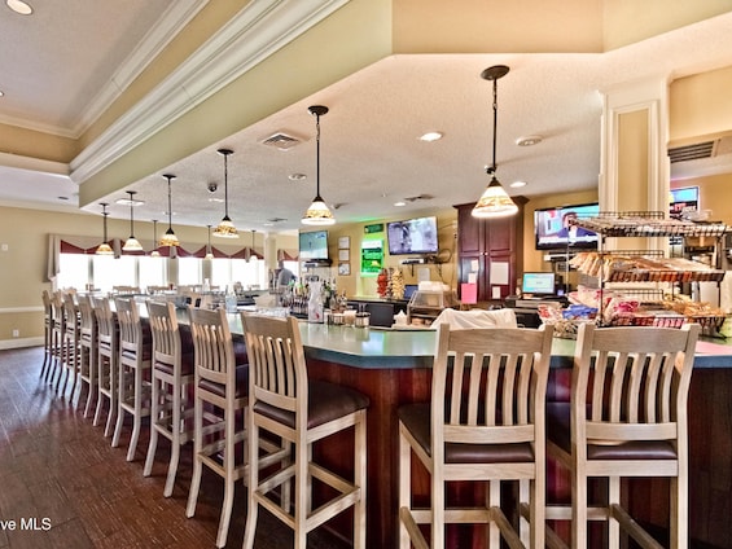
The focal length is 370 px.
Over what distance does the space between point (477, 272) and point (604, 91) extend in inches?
135

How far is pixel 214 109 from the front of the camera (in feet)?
9.59

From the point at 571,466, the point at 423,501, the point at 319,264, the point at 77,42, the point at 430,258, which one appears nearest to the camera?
the point at 571,466

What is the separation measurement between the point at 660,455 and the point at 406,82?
2.04 metres

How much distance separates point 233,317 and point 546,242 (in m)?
4.12

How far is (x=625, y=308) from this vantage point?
1.90 meters

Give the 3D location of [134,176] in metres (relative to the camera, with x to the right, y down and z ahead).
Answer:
(-2.58, -1.09, 4.01)

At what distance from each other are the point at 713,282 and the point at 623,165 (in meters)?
0.79

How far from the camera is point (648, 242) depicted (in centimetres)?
219

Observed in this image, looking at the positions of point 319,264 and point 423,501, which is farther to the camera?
point 319,264

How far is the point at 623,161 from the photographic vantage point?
2265 mm

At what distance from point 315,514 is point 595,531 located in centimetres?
131

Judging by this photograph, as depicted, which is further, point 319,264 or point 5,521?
point 319,264

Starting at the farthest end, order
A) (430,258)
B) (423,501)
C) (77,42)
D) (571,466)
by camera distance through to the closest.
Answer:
1. (430,258)
2. (77,42)
3. (423,501)
4. (571,466)

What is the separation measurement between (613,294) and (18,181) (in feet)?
23.7

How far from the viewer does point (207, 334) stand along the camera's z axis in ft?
6.65

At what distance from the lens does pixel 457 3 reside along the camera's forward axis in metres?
1.84

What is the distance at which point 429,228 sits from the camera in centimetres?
627

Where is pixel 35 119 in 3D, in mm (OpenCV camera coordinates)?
(-4185, -1959, 4509)

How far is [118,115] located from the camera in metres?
3.99

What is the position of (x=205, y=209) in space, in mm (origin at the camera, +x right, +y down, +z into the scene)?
(-2639, -1071, 5960)

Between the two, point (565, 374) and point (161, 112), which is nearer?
point (565, 374)

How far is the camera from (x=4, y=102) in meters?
4.03
